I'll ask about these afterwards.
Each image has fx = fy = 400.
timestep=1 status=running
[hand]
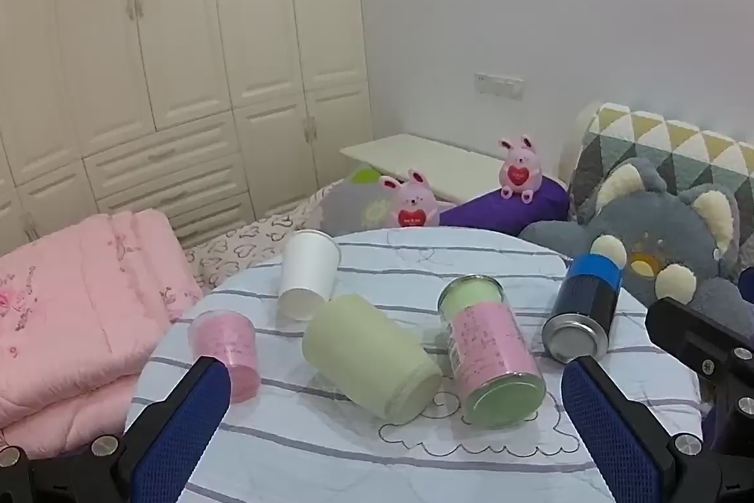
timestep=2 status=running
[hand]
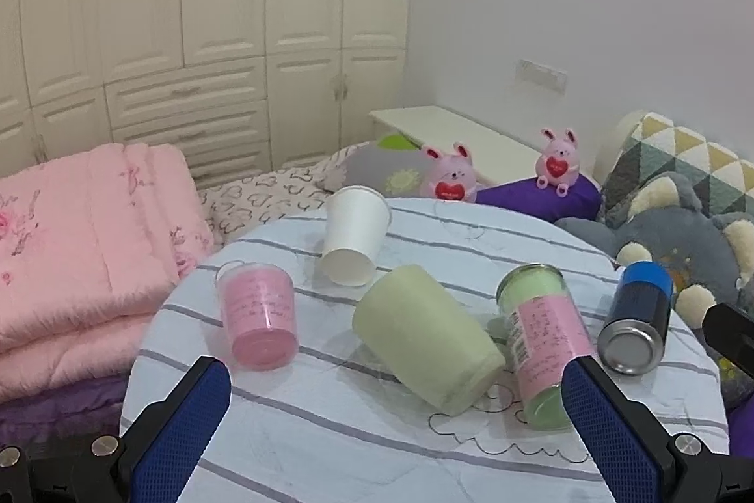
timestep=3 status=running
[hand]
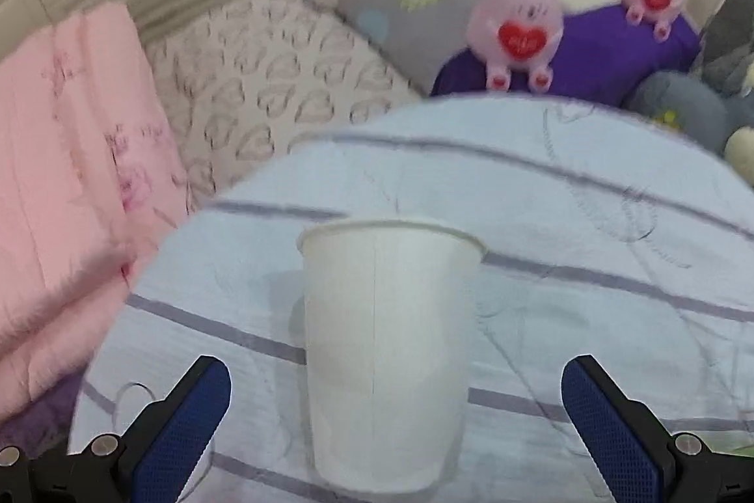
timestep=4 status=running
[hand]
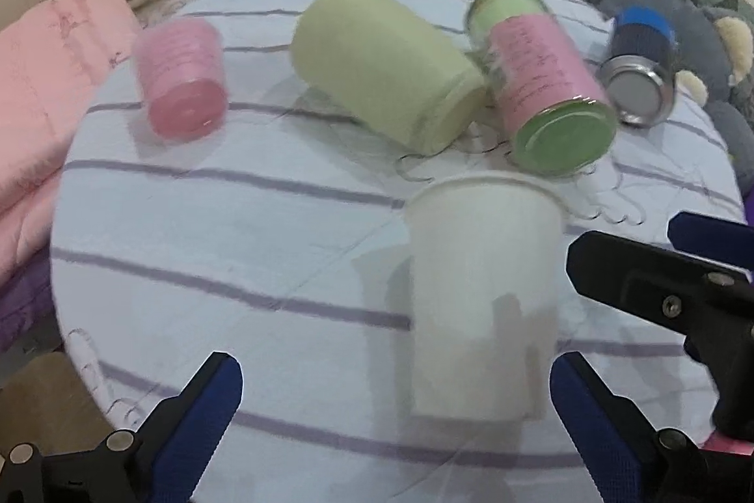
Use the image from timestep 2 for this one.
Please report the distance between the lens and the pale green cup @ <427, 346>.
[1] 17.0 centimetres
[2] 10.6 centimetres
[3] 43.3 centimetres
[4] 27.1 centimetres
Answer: 4
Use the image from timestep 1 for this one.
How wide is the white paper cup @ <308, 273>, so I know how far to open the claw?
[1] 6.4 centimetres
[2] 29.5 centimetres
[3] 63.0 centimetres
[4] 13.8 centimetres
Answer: 1
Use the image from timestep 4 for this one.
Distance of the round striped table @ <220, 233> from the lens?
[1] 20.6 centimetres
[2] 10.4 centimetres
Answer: 1
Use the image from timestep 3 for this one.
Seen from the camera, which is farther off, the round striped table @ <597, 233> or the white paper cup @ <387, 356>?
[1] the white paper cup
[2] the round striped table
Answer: 2
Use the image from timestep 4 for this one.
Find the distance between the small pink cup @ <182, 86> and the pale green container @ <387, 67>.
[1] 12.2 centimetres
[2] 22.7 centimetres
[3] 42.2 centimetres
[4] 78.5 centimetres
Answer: 1
